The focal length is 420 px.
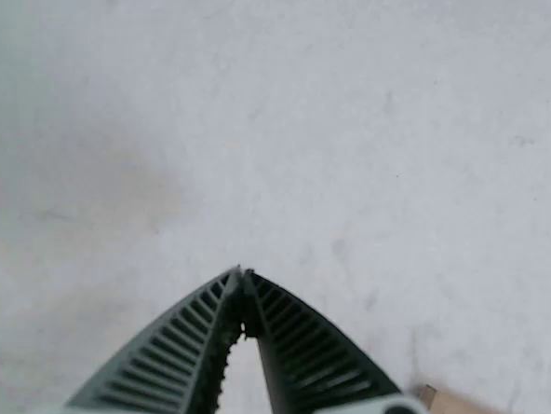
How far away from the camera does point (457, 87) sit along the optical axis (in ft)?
0.665

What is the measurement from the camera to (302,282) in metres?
0.176

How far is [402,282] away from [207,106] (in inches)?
4.49

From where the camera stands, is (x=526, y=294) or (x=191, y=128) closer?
(x=191, y=128)

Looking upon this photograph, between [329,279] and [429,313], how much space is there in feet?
0.166

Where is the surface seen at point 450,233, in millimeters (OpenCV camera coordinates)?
(81, 12, 197)

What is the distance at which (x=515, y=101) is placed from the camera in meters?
0.211

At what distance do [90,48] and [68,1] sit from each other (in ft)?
0.065

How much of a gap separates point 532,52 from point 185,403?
0.762ft

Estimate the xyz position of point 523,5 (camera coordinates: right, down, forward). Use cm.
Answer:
(12.7, -10.3, 21.7)

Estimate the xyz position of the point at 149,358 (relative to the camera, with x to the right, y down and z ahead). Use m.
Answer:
(-0.027, 0.032, 0.090)

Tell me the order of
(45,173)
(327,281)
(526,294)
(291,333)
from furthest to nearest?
(526,294) > (327,281) > (45,173) > (291,333)

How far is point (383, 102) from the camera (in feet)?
0.630

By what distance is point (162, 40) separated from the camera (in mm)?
168

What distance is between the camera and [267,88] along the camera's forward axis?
0.584 ft

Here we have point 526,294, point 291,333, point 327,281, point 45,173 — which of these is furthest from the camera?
point 526,294

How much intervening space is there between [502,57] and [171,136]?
0.545 ft

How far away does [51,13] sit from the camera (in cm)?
15.8

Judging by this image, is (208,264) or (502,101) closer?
(208,264)

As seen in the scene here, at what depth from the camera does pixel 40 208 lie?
153 mm

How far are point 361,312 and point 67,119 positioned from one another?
14.2 cm

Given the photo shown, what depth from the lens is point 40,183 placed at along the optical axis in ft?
0.503
